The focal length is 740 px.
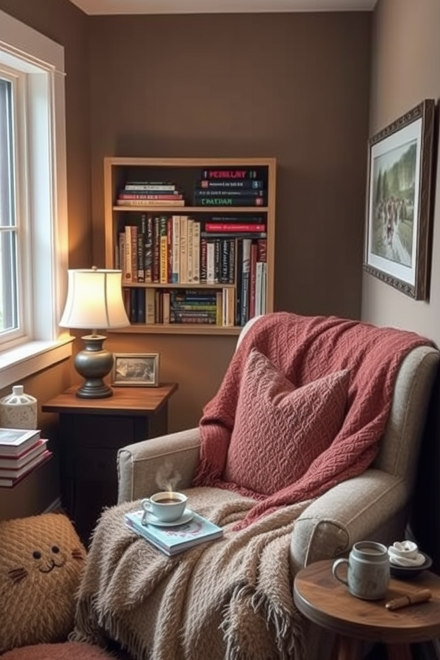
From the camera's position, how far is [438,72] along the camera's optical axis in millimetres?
2029

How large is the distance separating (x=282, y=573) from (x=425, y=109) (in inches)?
50.5

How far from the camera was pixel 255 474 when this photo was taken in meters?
2.30

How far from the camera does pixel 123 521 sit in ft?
7.02

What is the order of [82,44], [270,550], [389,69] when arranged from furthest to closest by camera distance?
[82,44], [389,69], [270,550]

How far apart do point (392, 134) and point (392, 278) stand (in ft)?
1.63

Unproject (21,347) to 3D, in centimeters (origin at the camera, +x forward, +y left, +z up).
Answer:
(292, 78, -7)

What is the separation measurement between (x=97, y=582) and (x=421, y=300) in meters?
1.25

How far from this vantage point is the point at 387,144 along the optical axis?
268 centimetres

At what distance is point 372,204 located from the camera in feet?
9.97

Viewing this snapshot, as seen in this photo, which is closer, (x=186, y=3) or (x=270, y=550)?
(x=270, y=550)

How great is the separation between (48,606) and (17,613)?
94 millimetres

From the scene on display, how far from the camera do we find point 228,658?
1.68m

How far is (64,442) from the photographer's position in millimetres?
2928

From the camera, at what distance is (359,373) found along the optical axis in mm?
2248

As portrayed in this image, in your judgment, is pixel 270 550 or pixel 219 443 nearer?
pixel 270 550

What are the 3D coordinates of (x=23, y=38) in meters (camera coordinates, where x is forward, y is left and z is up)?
(2.65, 0.71, 1.05)

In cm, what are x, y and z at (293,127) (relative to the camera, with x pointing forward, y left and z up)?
(340, -34, 93)

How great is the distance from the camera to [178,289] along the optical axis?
11.4 feet

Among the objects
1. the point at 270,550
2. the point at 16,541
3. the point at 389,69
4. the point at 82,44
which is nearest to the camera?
the point at 270,550

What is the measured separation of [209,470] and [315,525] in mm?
727

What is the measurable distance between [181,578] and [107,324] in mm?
1321

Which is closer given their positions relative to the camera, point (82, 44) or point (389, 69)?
point (389, 69)
